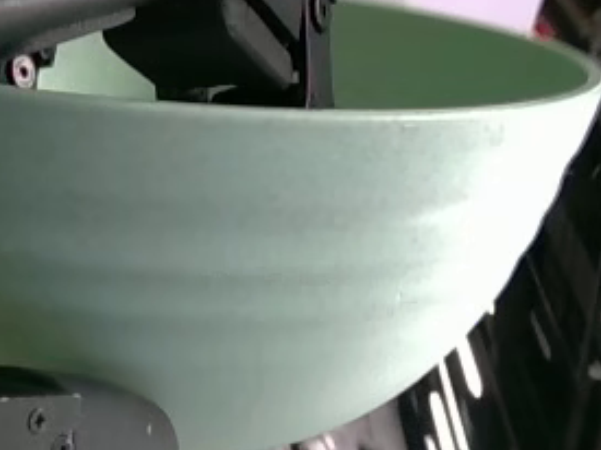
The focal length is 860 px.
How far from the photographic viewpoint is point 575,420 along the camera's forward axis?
4598mm

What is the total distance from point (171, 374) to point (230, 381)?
0.011 meters

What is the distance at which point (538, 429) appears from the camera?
516.4 cm

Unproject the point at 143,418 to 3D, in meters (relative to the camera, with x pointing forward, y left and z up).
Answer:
(0.141, 0.026, -0.032)

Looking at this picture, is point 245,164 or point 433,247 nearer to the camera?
point 245,164

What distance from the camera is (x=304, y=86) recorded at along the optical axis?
0.158m

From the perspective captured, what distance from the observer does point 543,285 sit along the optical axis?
494.5 centimetres

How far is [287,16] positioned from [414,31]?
143mm

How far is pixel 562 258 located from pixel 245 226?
15.305ft

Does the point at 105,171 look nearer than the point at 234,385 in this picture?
Yes

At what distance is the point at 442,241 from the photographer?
0.147m

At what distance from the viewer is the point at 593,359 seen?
4.301 metres

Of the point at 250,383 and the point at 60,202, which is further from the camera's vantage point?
the point at 250,383

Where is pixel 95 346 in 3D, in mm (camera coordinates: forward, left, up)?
(140, 34, -20)

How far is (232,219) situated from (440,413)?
5.311 metres

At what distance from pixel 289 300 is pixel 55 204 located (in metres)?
0.041

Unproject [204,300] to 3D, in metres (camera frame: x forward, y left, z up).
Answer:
(0.136, 0.015, -0.012)

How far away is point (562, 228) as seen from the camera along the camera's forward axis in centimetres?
452.2

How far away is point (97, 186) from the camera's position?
12.1 cm

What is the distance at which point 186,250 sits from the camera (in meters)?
0.129

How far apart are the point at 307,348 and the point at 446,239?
30 mm
